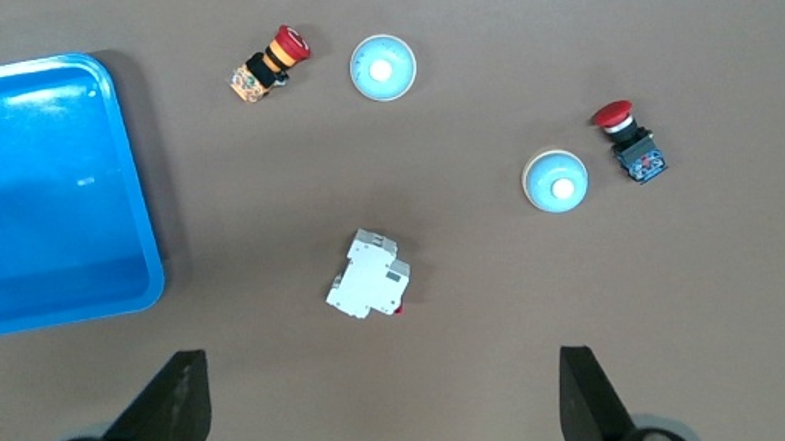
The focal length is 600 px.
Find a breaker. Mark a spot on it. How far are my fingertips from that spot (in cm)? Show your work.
Where the fingertips would meet: at (383, 360), depth ≈ 16.4 cm
Breaker: at (369, 276), depth ≈ 59.1 cm
Ahead = object depth - fingertip depth = 59.1 - 16.4 = 42.7 cm
Right of the fingertips ≈ -4.2 cm
Down from the fingertips ≈ 7.3 cm
Distance = √(ahead² + right² + down²) = √(42.7² + (-4.2)² + 7.3²) = 43.5 cm
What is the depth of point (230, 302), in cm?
63.3
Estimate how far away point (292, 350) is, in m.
0.643
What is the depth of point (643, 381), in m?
0.647
